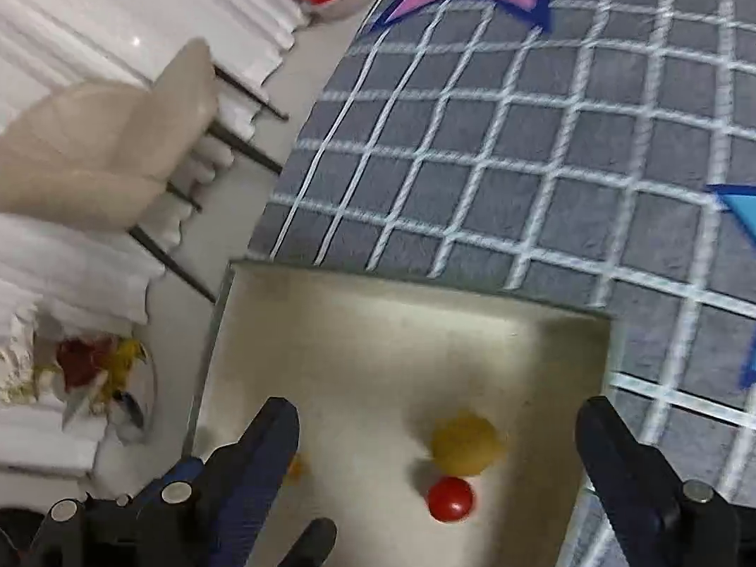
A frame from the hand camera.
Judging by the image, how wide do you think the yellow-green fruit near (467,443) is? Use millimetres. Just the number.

27

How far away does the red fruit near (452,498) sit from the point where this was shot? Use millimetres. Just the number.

157

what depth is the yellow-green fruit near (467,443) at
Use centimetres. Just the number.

15.7

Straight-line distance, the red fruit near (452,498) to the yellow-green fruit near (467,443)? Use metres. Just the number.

0.024

